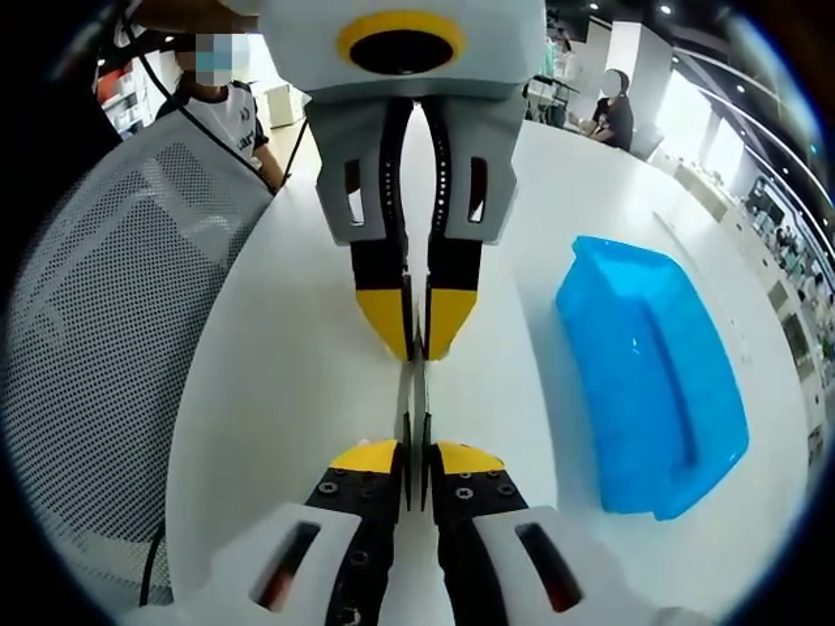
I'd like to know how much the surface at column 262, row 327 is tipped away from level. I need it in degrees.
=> 0
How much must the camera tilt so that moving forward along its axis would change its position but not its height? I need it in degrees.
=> 53
